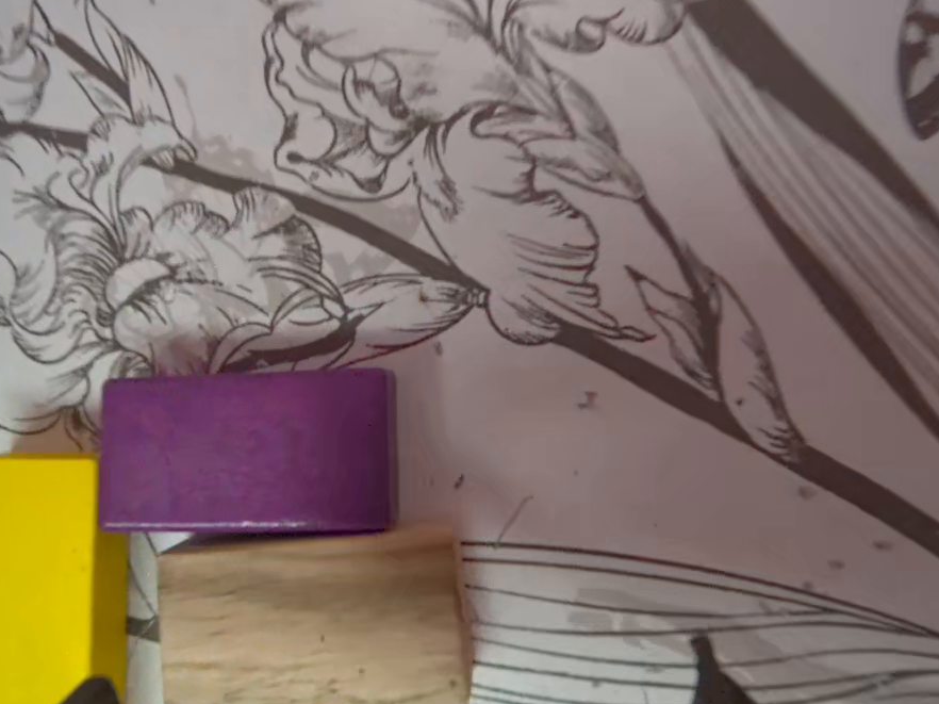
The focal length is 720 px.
Input: If your gaze crosses the photo side to side and lands on the yellow rectangular block near (38,560) earlier than the purple block near (259,449), which edge is it heading toward, right or left?
Output: right
Input: Sweeping across the image from its left edge, which of the yellow rectangular block near (38,560) or the plain-wood block near (315,623) would the gripper draw level with first?
Output: the yellow rectangular block
Input: If pixel rows were numbered from the bottom of the photo upward, which of the purple block near (259,449) or the plain-wood block near (315,623) would sit on a higher-numbered row?
Output: the purple block
